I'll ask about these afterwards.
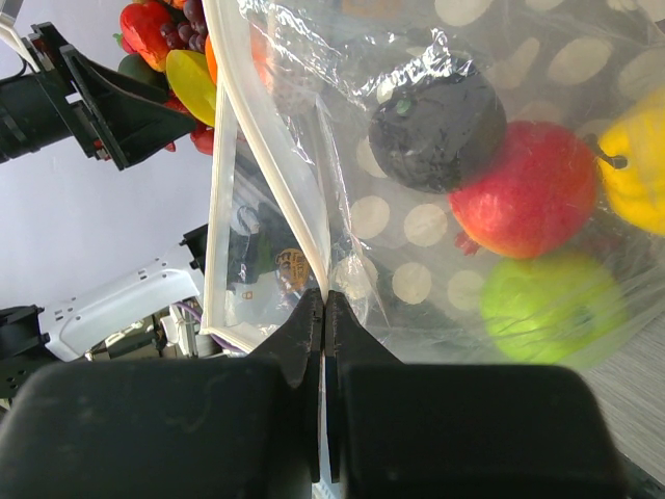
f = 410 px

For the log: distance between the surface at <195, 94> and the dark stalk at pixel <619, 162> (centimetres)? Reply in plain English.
The real-world distance between the surface at <195, 94> and the dark stalk at pixel <619, 162> is approximately 38.5 centimeters.
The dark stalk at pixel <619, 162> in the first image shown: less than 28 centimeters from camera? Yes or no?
Yes.
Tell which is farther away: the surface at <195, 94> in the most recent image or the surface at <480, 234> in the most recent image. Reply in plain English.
Between the surface at <195, 94> in the most recent image and the surface at <480, 234> in the most recent image, the object deeper in the scene is the surface at <195, 94> in the most recent image.
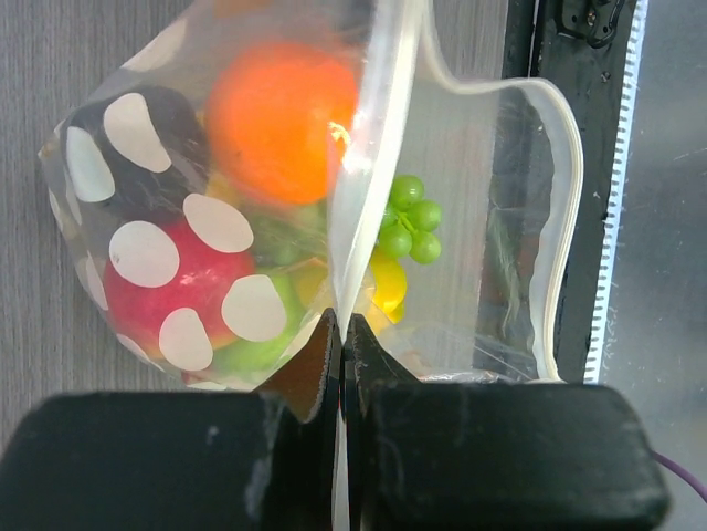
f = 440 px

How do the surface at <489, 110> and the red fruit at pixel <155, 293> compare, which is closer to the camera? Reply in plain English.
In the comparison between the surface at <489, 110> and the red fruit at pixel <155, 293>, the closer to the camera is the red fruit at pixel <155, 293>.
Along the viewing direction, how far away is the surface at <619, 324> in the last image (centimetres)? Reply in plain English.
The camera is separated from the surface at <619, 324> in the last image by 47.2 centimeters.
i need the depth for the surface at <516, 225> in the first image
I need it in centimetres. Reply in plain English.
The surface at <516, 225> in the first image sits 19.2 centimeters from the camera.
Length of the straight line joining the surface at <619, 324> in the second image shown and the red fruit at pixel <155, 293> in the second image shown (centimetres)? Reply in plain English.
Going straight from the surface at <619, 324> in the second image shown to the red fruit at pixel <155, 293> in the second image shown covers 47.1 centimeters.
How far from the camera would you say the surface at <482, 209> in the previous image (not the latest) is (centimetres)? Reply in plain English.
The range from the camera to the surface at <482, 209> in the previous image (not the latest) is 19.6 centimeters.
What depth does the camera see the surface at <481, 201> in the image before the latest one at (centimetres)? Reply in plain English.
The photo places the surface at <481, 201> in the image before the latest one at a depth of 19.5 centimeters.
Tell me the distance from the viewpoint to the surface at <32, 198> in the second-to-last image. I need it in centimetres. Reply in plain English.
The camera's distance to the surface at <32, 198> in the second-to-last image comes out to 67.3 centimeters.
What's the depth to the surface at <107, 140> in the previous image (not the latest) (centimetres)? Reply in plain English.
The camera sees the surface at <107, 140> in the previous image (not the latest) at a depth of 34.5 centimeters.
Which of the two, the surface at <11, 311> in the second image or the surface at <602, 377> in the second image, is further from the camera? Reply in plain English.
Of the surface at <11, 311> in the second image and the surface at <602, 377> in the second image, the one farther from the camera is the surface at <602, 377> in the second image.
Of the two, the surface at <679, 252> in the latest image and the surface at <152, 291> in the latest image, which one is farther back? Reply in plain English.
Measured from the camera, the farther of the surface at <679, 252> in the latest image and the surface at <152, 291> in the latest image is the surface at <679, 252> in the latest image.
